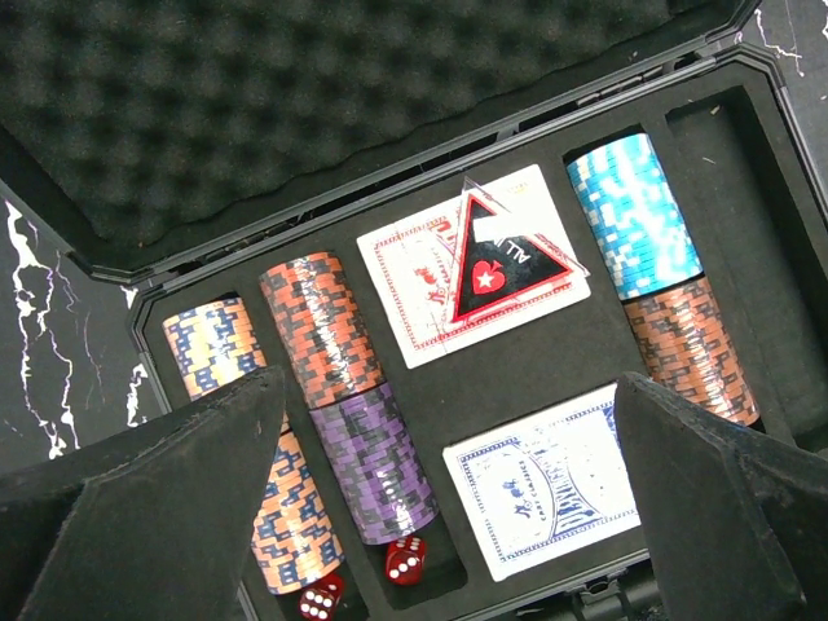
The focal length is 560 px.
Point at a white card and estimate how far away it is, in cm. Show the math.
Location: (540, 471)
Opposite edges: (528, 417), (580, 548)
Span in pixels = √((580 − 528)² + (548 − 417)²) = 141 px
True span ≈ 6.5 cm
Depth = focal length × true span ÷ span in pixels = 560 × 6.5 ÷ 141 = 25.8 cm
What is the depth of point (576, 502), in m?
0.255
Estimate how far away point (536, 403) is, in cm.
26.1
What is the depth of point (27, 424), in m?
0.325
